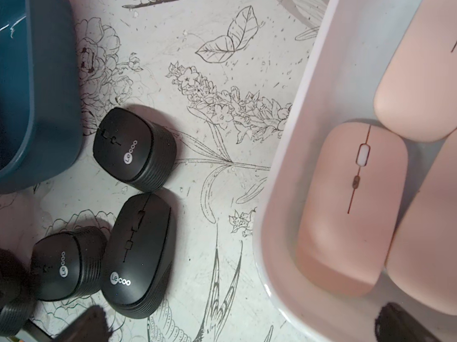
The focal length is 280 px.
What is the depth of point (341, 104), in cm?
21.4
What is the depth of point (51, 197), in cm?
31.1
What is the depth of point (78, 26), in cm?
33.8
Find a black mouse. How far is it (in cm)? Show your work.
Pixel: (138, 255)
Endpoints: (106, 247), (171, 262)
Size in the image = sqrt((171 - 106)**2 + (262 - 247)**2) = 67 px
Real size ~ 5.8 cm
Depth = focal length * real size / size in the image = 280 * 5.8 / 67 = 24.2 cm
